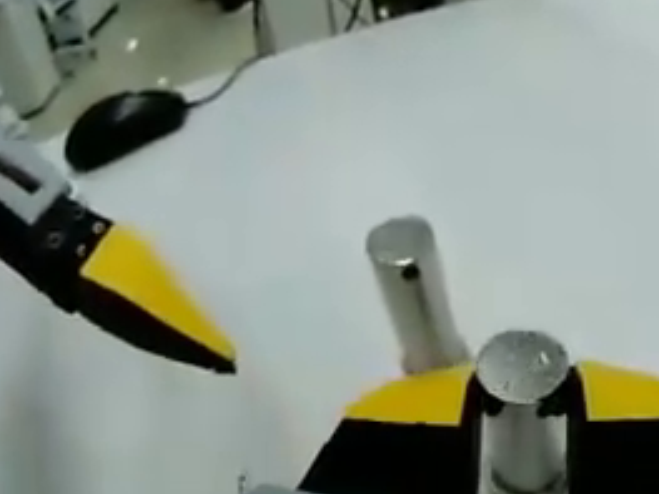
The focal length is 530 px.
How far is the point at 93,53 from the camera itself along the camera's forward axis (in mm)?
3621

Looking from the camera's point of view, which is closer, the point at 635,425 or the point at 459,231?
the point at 635,425

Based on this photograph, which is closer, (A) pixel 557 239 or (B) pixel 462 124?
(A) pixel 557 239

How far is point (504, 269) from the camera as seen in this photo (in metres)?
0.21

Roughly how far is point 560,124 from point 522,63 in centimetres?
8.9

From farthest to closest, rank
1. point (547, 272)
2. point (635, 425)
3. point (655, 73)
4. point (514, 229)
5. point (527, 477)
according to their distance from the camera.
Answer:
point (655, 73), point (514, 229), point (547, 272), point (527, 477), point (635, 425)

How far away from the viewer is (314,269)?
246mm

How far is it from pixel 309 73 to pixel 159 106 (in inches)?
4.95

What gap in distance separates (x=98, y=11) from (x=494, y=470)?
4809 mm

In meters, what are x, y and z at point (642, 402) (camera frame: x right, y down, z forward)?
(0.054, 0.031, 0.082)

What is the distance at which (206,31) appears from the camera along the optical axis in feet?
10.65

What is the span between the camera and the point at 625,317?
0.577 feet

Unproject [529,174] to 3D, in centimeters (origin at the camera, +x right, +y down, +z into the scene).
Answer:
(10.1, -3.6, 25.2)

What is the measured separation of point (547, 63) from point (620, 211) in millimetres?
167

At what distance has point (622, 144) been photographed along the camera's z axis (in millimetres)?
247

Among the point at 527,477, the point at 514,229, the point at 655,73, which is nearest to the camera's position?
the point at 527,477

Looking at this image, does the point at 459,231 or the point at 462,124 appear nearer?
the point at 459,231

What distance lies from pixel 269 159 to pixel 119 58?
11.458 feet

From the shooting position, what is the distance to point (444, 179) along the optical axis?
0.27m

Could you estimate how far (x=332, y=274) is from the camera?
0.789 feet

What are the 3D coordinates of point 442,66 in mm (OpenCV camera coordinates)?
(80, -132, 367)

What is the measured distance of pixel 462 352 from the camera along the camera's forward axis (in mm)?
181

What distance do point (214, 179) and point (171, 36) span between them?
3489 millimetres
